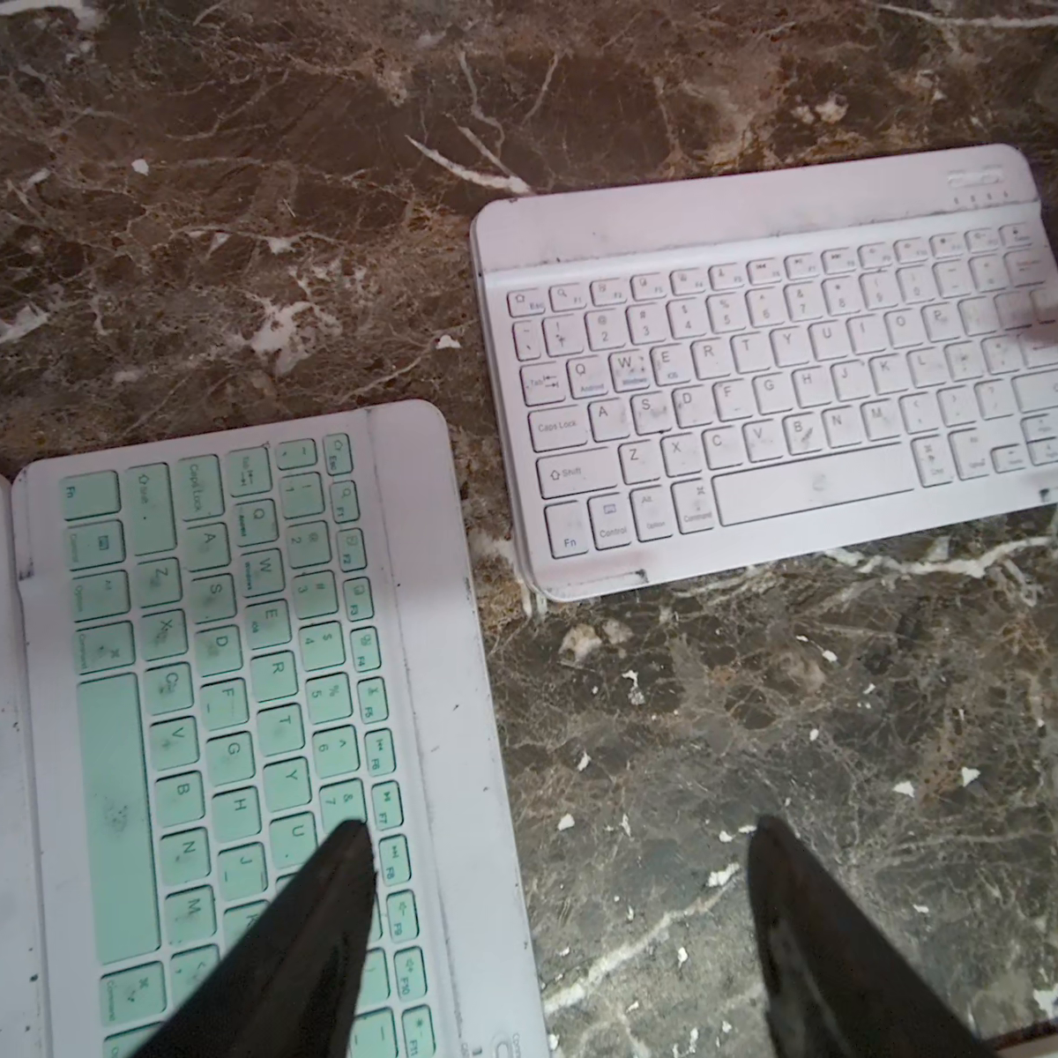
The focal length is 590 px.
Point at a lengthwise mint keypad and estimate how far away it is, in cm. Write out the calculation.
Position in the image: (231, 648)
Edge pixels: (82, 767), (395, 744)
Size in pixels = sqrt((395 - 82)^2 + (767 - 744)^2) = 314 px
Physical size: about 10.0 cm
Distance = focal length * physical size / size in pixels = 590 * 10.0 / 314 = 18.8 cm
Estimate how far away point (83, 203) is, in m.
0.23
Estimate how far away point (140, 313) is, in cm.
22.5
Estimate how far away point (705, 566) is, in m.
0.23
